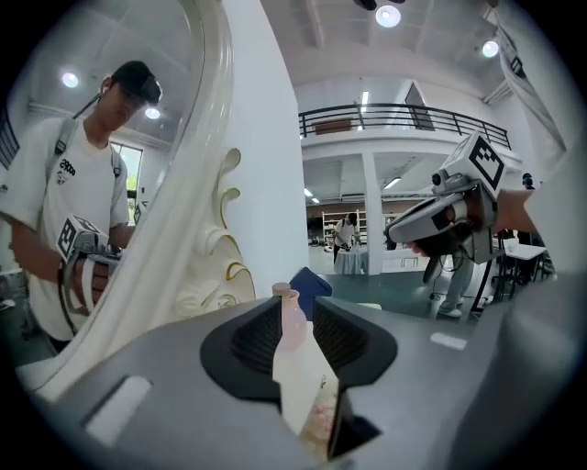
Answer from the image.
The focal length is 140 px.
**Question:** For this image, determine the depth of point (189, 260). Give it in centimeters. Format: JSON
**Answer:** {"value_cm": 12.1}

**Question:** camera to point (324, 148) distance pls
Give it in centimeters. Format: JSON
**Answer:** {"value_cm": 241.5}

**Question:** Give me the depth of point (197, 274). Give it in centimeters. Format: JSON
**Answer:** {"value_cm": 13.3}

